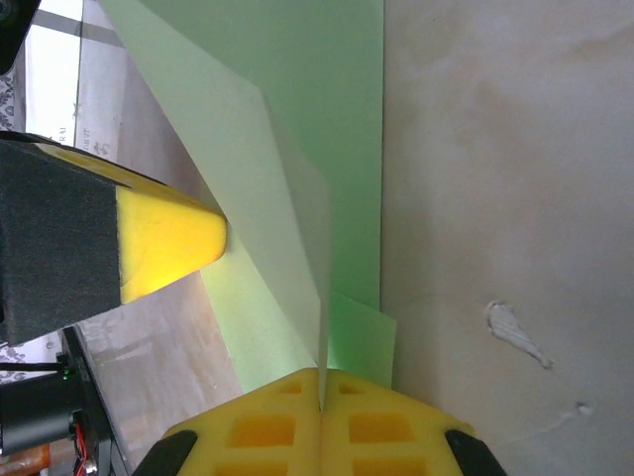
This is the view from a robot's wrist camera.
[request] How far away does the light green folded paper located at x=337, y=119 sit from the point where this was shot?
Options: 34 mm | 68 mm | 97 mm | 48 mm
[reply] 97 mm
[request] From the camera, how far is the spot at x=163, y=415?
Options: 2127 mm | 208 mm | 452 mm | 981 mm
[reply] 208 mm
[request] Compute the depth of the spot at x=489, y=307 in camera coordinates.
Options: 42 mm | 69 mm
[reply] 69 mm
